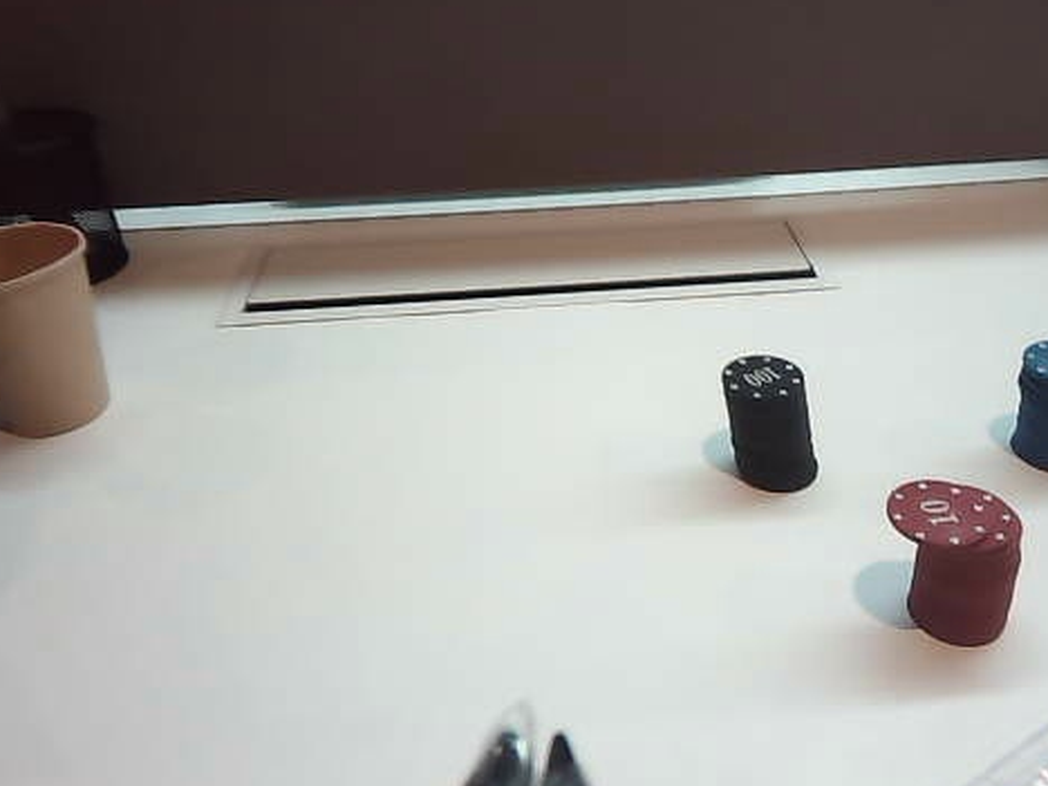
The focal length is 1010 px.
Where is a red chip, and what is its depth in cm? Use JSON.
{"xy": [934, 511], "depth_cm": 39.5}
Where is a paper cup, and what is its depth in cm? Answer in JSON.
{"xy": [10, 287], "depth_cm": 48.9}
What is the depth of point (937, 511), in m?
0.395
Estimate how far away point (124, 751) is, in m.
0.372
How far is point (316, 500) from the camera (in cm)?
49.3
